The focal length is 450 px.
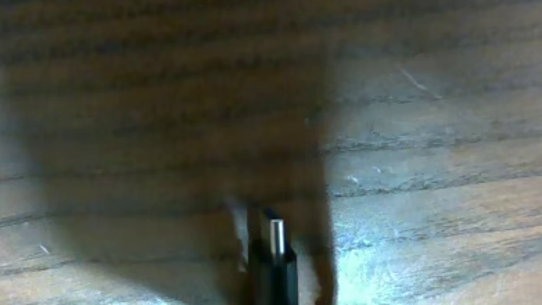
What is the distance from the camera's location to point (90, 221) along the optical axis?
80 mm

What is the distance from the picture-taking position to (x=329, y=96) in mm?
72

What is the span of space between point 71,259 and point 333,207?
5.0cm

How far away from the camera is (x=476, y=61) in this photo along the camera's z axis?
70 millimetres

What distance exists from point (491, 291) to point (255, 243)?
5.4 cm

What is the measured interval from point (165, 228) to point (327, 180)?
31 millimetres

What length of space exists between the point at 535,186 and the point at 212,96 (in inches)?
2.39

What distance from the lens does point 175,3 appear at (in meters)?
0.064

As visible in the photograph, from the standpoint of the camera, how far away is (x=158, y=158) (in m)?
0.075

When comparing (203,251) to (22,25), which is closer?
(22,25)

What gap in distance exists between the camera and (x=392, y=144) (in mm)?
76

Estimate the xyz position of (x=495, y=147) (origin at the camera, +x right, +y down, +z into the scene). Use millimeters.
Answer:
(39, -1, 77)

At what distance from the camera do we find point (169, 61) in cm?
6.8

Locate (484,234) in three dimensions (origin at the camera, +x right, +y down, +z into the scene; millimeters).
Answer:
(42, 16, 87)

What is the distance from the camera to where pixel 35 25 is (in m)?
0.064

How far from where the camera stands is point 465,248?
89mm

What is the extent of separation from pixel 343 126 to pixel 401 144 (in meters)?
0.011

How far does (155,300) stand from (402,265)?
0.167 ft

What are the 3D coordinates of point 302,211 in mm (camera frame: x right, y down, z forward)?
(6, 11, 82)
